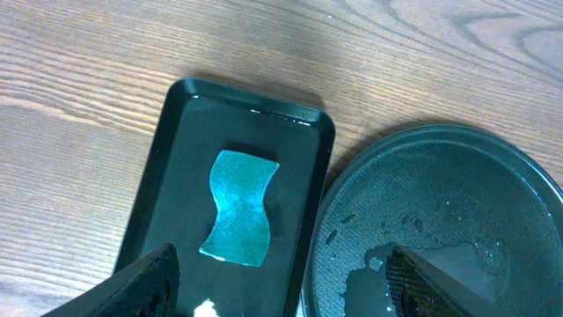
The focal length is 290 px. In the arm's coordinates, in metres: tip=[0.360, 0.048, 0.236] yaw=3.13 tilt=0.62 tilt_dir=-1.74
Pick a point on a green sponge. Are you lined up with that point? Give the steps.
Green sponge: at (237, 242)
Spot straight below the gripper: (258, 219)
Offset right in the picture ~ -0.022 m
Offset up in the picture ~ -0.023 m
Picture right, in the arm's axes = (cos(yaw), sin(yaw)) = (cos(3.13), sin(3.13)) = (-1.000, 0.012)
Picture up, in the arm's axes = (-sin(yaw), cos(yaw)) = (-0.012, -1.000)
Move = offset right * picture right + offset up * picture up = -0.022 * (-1.000, 0.012) + (-0.023) * (-0.012, -1.000) = (0.022, 0.023) m
Goal = tip + move = (0.360, 0.048) + (0.022, 0.023) = (0.382, 0.071) m
Length of the move = sqrt(0.022**2 + 0.023**2) = 0.032 m
Lined up (within 0.02 m)? 0.032 >= 0.02, so no
